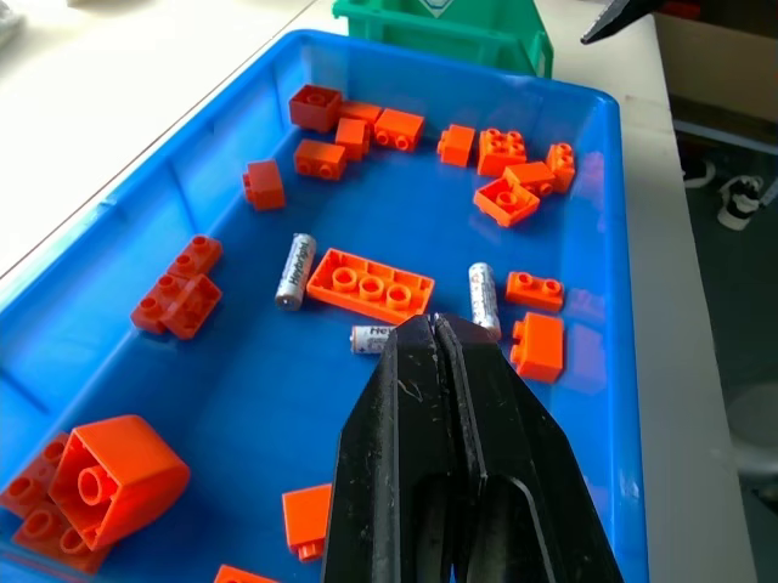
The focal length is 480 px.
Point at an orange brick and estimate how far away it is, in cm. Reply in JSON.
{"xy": [539, 352], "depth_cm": 22.0}
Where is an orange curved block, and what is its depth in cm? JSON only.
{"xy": [119, 476], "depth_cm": 15.0}
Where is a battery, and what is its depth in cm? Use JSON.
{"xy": [296, 273], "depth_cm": 24.1}
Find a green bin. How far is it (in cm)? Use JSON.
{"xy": [495, 33], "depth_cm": 32.5}
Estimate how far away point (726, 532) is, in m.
0.195
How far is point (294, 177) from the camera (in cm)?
30.8
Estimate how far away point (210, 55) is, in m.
0.415
